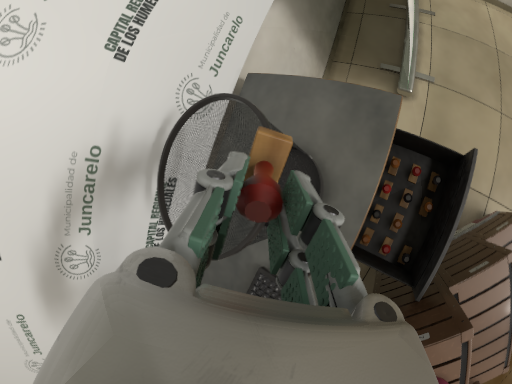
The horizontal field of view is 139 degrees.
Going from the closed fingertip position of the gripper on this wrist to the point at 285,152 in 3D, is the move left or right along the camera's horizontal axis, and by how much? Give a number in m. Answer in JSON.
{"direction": "right", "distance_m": 0.022}

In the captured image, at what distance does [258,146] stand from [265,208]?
6.1 centimetres

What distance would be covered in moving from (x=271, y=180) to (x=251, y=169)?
0.158ft

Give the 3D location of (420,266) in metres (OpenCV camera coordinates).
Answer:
(0.473, 0.214, 0.450)

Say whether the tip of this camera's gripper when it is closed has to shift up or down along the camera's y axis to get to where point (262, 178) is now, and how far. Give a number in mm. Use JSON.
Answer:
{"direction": "up", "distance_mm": 18}

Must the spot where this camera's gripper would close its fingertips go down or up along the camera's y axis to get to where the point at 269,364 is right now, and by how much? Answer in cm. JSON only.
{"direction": "down", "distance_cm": 1.6}

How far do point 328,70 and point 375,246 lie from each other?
116.4cm

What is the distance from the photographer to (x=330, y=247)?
0.238 ft

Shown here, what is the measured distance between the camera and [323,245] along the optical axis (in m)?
0.08

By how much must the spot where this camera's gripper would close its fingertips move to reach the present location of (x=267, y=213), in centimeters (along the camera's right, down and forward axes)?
(0.5, 0.3, -0.5)

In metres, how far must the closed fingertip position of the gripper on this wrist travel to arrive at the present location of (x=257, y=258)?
0.49

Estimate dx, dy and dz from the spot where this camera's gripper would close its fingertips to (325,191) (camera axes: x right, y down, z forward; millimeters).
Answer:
(165, -11, 358)

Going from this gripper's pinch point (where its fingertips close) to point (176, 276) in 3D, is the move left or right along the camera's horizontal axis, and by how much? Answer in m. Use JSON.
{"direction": "left", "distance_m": 0.017}

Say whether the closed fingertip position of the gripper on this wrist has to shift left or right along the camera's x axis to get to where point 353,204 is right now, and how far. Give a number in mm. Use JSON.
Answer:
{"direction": "right", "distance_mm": 221}

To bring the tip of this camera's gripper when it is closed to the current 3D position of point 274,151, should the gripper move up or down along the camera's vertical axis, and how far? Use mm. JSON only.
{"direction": "up", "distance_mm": 42}

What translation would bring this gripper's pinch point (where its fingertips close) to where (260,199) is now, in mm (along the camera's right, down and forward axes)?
(1, -6, -9)

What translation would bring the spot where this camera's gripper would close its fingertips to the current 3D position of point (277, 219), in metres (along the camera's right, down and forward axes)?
(0.012, 0.008, 0.007)

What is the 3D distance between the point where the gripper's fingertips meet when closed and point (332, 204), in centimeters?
39.0

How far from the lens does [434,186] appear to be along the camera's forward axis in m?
0.50

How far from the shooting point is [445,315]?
0.28 meters
